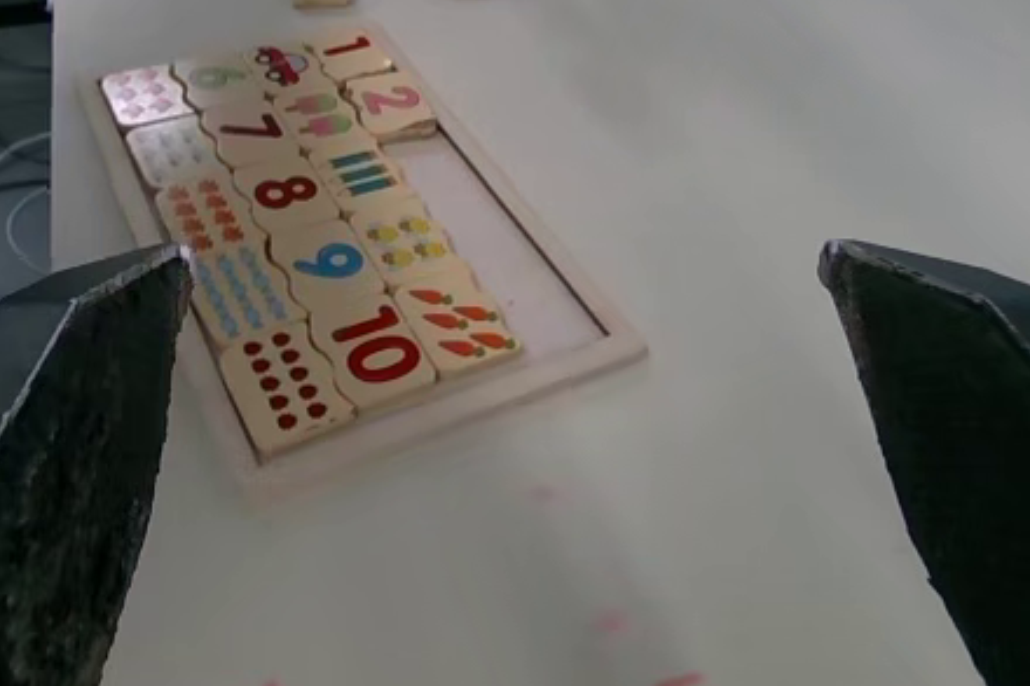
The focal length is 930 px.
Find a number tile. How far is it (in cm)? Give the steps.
Position in the image: (277, 378)
Edge pixels: (238, 407), (329, 365)
Span in pixels = sqrt((329 - 238)^2 + (407 - 365)^2) = 100 px
Actual span ≈ 2.8 cm
Distance from the camera = focal length * actual span / span in pixels = 930 * 2.8 / 100 = 26.0 cm
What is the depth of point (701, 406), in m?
0.268
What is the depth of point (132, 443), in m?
0.084
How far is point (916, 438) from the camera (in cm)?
8.4
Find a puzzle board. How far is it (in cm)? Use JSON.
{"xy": [387, 300], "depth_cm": 28.1}
